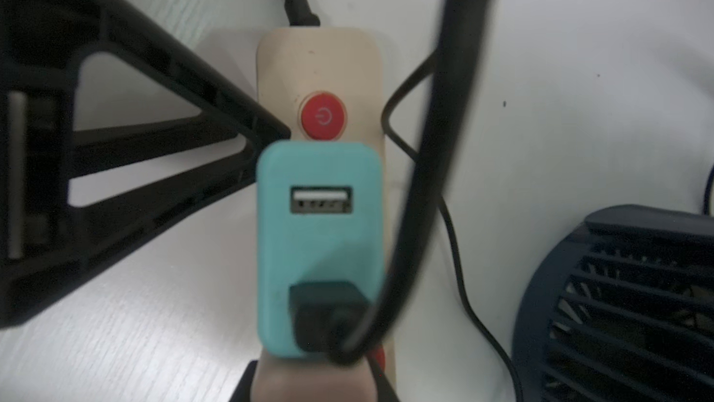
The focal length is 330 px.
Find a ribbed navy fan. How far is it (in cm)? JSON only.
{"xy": [654, 342], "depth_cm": 10.7}
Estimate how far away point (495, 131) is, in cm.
14.5
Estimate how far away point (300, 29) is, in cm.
11.9
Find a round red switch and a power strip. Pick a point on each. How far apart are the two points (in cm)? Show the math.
Round red switch: at (323, 116), depth ~ 11.7 cm
Power strip: at (316, 60), depth ~ 11.9 cm
Gap across the image ~ 2.0 cm
Depth gap = 11.9 - 11.7 = 0.2 cm
Distance = sqrt(gap across the image**2 + depth gap**2) = sqrt(2.0**2 + 0.2**2) = 2.0 cm
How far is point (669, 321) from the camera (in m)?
0.103
